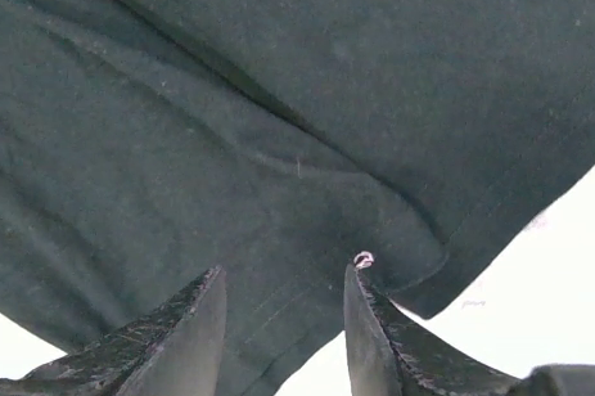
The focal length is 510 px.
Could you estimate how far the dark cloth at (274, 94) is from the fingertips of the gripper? ~0.057 metres.
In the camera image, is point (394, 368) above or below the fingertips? Below.
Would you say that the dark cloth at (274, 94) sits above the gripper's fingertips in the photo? Yes.
